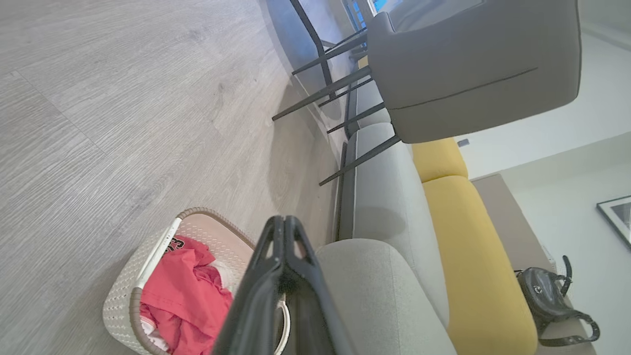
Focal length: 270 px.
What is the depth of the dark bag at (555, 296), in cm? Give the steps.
Actual size ≈ 39.0 cm
Endpoints: (546, 270), (572, 344)
Apparent size = √((572 − 546)² + (344 − 270)²) = 78 px
Distance from the camera = focal length × actual size / apparent size = 270 × 39.0 / 78 = 135.0 cm
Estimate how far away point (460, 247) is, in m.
1.564
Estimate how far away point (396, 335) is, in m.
0.550
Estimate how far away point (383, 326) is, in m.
0.561
